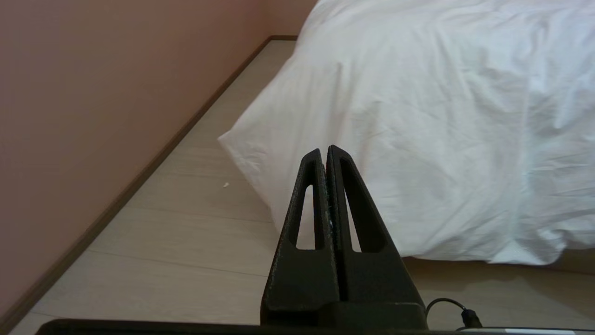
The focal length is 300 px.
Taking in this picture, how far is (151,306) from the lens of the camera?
0.783 meters

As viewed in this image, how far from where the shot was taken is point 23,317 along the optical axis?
77.4cm

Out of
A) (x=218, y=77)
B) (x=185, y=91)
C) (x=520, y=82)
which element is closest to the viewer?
(x=520, y=82)

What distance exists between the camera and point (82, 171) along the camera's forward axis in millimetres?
925

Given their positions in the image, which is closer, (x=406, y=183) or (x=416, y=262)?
(x=406, y=183)

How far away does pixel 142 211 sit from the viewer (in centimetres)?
105.9

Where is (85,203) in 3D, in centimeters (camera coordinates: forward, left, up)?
(94.5, 68.7, -10.8)

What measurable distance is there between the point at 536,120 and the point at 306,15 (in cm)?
267.6

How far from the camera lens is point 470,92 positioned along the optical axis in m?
0.505

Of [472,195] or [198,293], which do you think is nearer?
[472,195]

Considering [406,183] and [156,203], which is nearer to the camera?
[406,183]

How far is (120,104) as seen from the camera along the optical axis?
107.0cm

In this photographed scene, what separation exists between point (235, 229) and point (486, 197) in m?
0.715

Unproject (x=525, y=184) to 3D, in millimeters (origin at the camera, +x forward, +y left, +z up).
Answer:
(530, -399, -26)

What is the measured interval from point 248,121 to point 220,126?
87.3 centimetres

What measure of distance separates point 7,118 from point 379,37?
88.7 centimetres

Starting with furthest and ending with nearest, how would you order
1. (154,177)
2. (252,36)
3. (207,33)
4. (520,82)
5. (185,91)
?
(252,36)
(207,33)
(185,91)
(154,177)
(520,82)

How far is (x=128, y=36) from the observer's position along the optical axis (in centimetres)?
109.7

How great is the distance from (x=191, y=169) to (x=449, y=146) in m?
1.001

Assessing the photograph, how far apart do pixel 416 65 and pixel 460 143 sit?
15.5cm

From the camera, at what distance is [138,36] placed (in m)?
1.149

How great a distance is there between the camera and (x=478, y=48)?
1.669ft

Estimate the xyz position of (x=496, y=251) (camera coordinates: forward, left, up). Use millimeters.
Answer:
(547, -360, -150)
